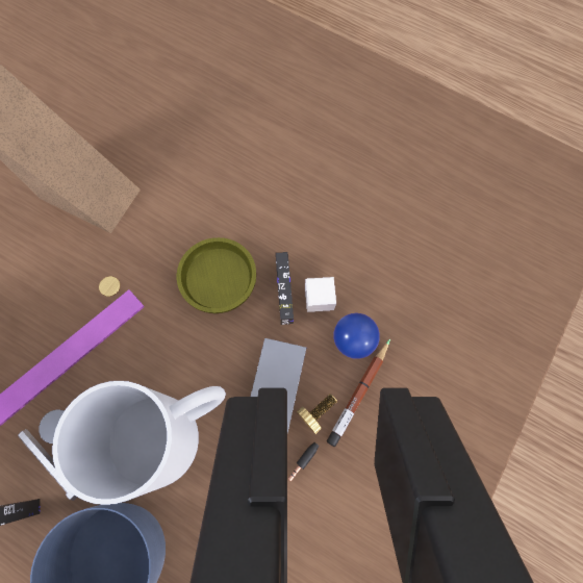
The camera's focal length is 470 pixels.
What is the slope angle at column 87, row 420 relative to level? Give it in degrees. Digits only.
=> 90
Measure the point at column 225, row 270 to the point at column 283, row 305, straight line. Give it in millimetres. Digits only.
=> 71
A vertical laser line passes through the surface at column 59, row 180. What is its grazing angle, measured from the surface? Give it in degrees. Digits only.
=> 34
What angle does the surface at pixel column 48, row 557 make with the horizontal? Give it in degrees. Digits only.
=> 88
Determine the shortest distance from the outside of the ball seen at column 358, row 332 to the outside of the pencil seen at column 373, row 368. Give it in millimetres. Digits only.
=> 8
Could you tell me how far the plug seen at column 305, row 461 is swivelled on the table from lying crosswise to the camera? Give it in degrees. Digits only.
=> 51
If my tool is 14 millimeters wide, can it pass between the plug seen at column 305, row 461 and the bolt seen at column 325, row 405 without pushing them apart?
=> No
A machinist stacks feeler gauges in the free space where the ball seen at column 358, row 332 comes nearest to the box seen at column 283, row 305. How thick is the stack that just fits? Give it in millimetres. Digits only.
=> 37
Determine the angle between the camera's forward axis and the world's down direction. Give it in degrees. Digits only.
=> 18
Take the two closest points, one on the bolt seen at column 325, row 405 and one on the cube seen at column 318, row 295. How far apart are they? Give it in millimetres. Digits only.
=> 76
